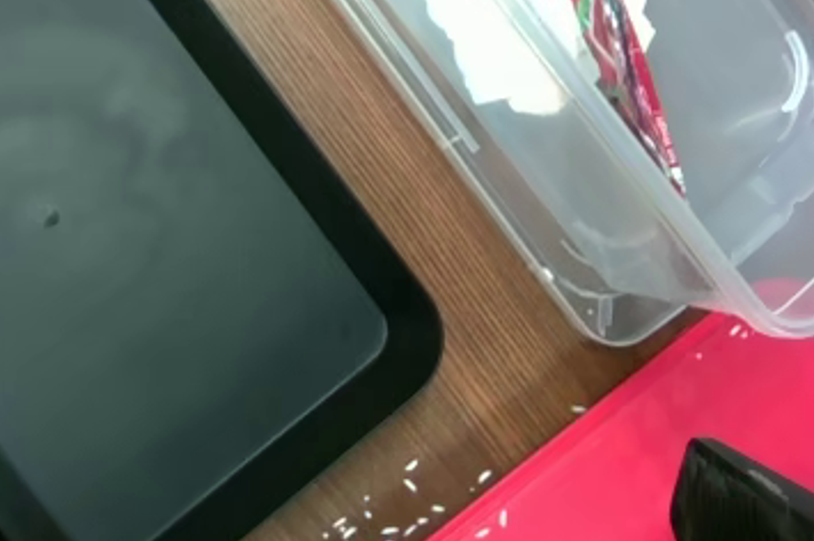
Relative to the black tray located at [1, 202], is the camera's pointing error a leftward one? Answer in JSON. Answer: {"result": "no"}
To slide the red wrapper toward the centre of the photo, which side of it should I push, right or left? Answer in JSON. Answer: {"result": "right"}
